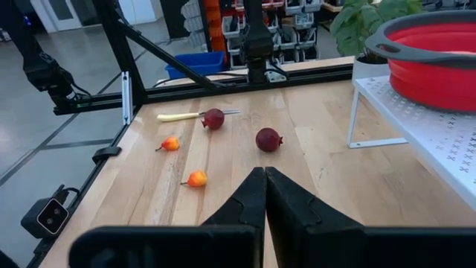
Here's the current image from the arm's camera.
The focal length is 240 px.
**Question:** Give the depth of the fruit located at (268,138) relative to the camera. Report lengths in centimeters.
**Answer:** 46.3 centimeters

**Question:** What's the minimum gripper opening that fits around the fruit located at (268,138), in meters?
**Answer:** 0.049 meters

